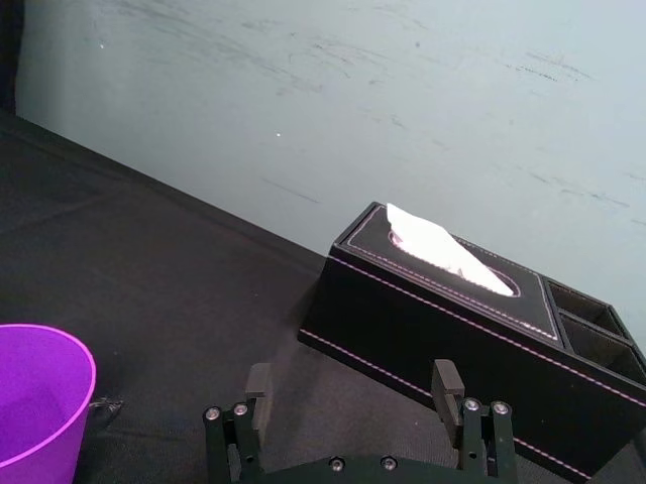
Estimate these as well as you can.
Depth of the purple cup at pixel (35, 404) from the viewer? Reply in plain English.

The z-distance from the camera to the purple cup at pixel (35, 404) is 18.2 centimeters.

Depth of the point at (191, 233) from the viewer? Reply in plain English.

The z-distance from the camera to the point at (191, 233) is 42.0 centimeters.

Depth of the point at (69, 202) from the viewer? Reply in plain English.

The z-distance from the camera to the point at (69, 202) is 39.9 centimeters.

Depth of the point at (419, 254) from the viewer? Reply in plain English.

The z-distance from the camera to the point at (419, 254) is 31.1 centimeters.

